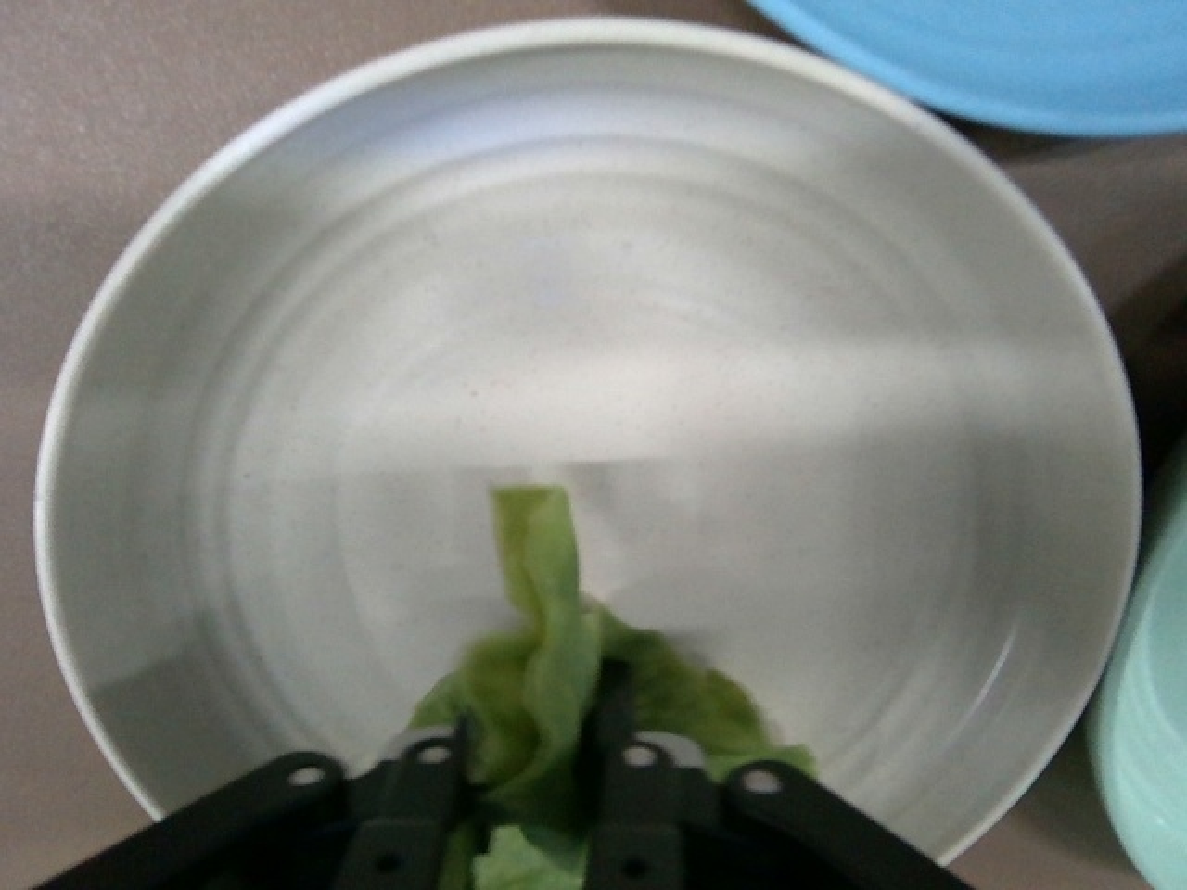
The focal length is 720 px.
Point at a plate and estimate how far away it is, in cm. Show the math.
Pixel: (373, 373)
Edge pixels: (52, 395), (1137, 462)
Size in pixels = √((1137 − 52)² + (462 − 395)²) = 1087 px
Physical size ≈ 18.8 cm
Depth = focal length × physical size / size in pixels = 720 × 18.8 / 1087 = 12.5 cm
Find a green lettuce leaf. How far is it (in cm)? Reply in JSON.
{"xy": [548, 675], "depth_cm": 13.1}
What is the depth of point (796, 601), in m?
0.151
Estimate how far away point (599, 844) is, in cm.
9.1
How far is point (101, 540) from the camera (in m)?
0.130
